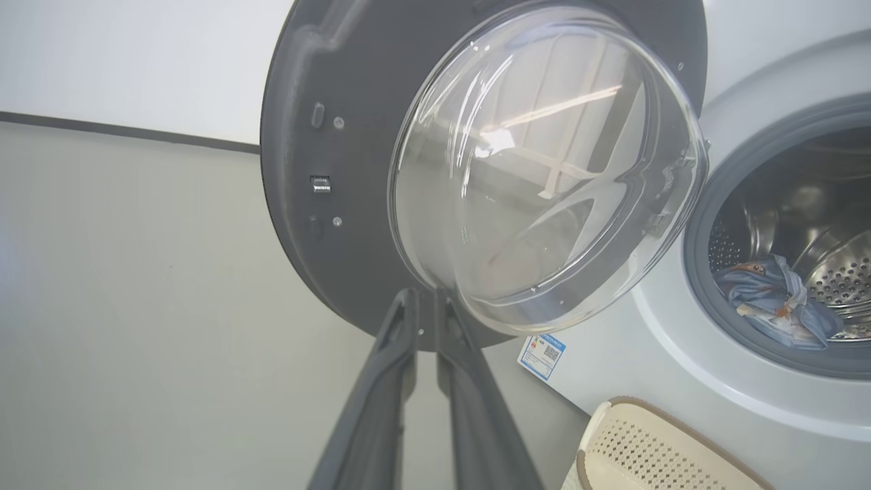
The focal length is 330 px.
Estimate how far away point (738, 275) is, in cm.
48.4
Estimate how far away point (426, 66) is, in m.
0.215
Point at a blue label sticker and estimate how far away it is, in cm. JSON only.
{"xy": [542, 352], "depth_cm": 64.1}
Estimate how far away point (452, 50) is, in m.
0.207
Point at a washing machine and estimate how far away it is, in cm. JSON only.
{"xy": [539, 157], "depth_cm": 22.3}
